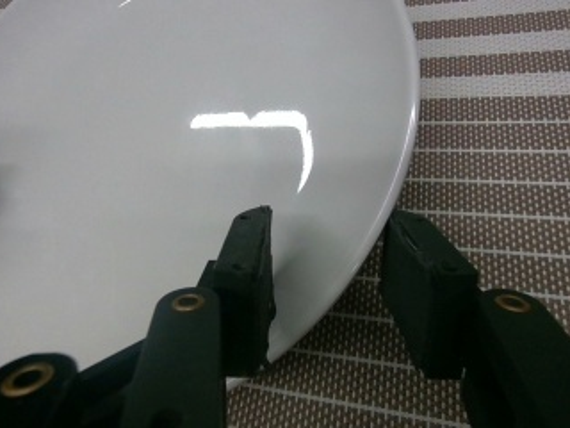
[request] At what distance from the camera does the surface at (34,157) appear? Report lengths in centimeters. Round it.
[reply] Roughly 17 cm
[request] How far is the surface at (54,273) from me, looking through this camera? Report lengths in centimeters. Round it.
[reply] Roughly 14 cm
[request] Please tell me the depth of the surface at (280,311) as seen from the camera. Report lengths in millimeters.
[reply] Roughly 88 mm
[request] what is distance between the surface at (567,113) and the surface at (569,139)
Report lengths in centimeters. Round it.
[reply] Roughly 1 cm
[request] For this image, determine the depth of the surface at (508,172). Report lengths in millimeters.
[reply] Roughly 130 mm
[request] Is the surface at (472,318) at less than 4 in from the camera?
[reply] Yes
